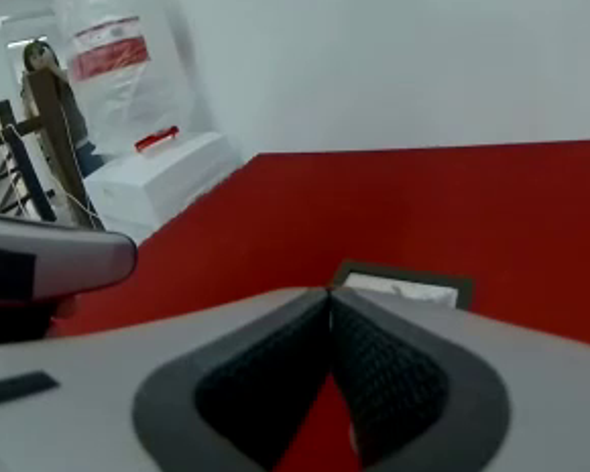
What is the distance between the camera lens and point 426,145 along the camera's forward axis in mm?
596

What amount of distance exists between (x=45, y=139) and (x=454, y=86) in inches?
87.79

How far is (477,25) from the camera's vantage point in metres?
0.406

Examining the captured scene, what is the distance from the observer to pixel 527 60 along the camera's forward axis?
40.1 cm

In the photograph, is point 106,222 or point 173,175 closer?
point 173,175

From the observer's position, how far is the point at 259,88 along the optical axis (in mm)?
695

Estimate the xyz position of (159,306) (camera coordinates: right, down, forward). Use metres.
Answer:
(-0.181, 0.100, 0.418)

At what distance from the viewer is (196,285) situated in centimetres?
43.9

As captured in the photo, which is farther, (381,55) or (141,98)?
(141,98)

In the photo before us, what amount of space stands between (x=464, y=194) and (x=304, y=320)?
1.440 ft

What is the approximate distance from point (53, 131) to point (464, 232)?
223.7 centimetres

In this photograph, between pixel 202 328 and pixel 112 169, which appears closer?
pixel 202 328

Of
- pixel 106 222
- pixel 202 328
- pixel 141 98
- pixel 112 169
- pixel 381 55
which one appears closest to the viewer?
pixel 202 328

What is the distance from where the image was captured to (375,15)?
474 millimetres

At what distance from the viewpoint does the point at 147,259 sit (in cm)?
51.8

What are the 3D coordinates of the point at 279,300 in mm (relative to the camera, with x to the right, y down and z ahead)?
(-5, 22, 108)

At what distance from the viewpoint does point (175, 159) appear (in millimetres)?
653

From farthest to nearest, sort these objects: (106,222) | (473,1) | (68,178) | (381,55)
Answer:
(68,178)
(106,222)
(381,55)
(473,1)

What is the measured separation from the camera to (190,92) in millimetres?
710

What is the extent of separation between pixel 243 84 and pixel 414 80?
42.7 centimetres

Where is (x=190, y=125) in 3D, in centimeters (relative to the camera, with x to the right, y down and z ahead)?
(-27.6, -27.2, 73.9)

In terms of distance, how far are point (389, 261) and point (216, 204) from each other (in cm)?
37.7

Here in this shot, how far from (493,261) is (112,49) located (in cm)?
75.6
